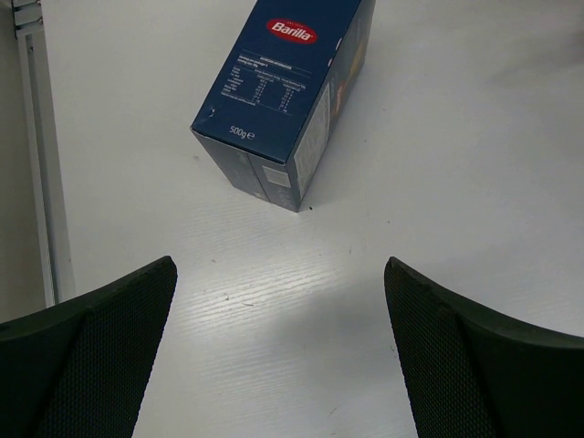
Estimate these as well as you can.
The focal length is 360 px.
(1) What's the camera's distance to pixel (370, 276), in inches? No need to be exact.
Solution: The camera is 14 in from pixel (370, 276).
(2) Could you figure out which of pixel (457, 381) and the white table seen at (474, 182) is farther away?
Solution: I think the white table seen at (474, 182).
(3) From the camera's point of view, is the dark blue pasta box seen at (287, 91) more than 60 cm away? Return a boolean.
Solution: false
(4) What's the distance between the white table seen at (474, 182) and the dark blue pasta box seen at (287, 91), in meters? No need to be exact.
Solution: Around 0.23 m, point to point.
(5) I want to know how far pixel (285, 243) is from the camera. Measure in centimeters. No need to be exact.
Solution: Pixel (285, 243) sits about 37 cm away.
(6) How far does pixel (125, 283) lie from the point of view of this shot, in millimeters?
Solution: Looks like 111 mm.
